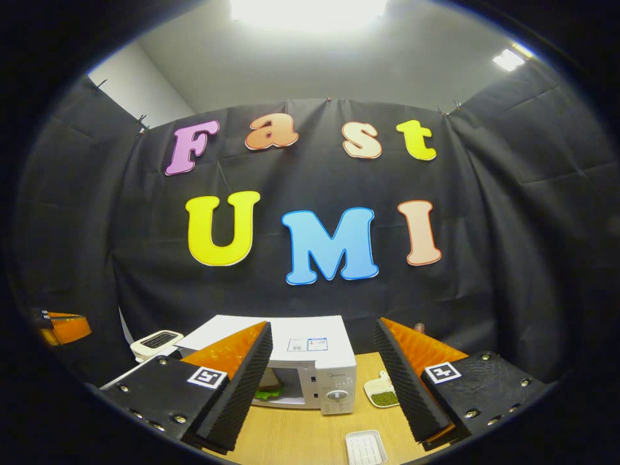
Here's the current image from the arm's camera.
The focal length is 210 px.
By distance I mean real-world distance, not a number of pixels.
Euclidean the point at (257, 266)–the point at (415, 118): 1131mm.
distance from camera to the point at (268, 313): 693mm.
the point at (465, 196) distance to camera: 743mm.
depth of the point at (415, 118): 841mm.
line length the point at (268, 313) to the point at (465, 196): 1023mm.
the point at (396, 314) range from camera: 695mm.
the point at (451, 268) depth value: 714mm.
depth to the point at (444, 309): 683mm.
